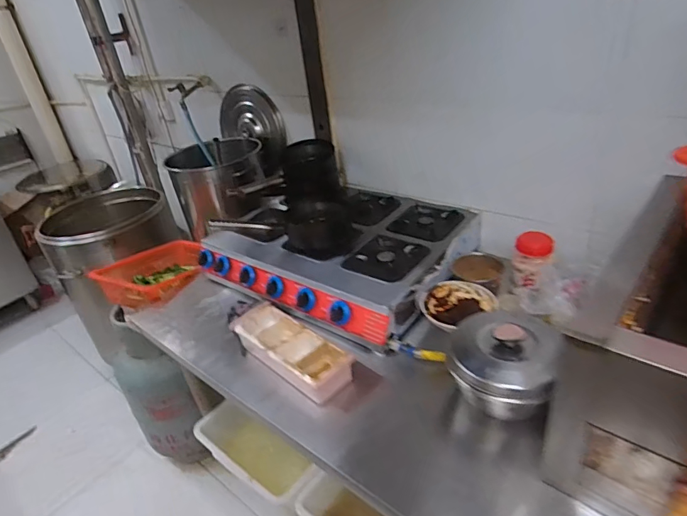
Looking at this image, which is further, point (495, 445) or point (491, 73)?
point (491, 73)

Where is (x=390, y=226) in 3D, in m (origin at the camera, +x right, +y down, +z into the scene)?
(0.137, -0.091, 1.307)

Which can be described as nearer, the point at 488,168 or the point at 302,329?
the point at 302,329

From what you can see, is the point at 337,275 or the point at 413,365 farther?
the point at 337,275

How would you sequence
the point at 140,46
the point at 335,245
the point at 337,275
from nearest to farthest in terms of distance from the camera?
the point at 337,275 < the point at 335,245 < the point at 140,46

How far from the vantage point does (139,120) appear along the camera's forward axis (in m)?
2.142

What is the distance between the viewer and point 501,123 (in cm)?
126.5

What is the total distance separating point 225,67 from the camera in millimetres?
1779

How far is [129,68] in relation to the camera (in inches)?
79.47

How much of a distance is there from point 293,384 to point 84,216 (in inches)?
60.02

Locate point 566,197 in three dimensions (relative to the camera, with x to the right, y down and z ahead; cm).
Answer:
(60.0, -16.3, 119.5)

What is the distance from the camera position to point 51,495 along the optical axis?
5.535 feet

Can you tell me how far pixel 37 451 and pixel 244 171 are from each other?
4.872 feet

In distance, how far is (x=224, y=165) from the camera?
1526mm

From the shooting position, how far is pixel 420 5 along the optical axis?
121.7 cm

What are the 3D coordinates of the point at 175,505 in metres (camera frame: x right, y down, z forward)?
(-0.622, 0.913, 1.640)

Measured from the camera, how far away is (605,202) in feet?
3.587

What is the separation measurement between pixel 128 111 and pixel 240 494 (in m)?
1.743

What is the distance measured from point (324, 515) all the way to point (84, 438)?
4.180 ft

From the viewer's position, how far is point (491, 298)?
1.079m

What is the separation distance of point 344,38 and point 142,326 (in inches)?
40.46

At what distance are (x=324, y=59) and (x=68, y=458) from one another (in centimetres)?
184.4

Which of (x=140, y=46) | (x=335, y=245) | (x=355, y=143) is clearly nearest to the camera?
(x=335, y=245)
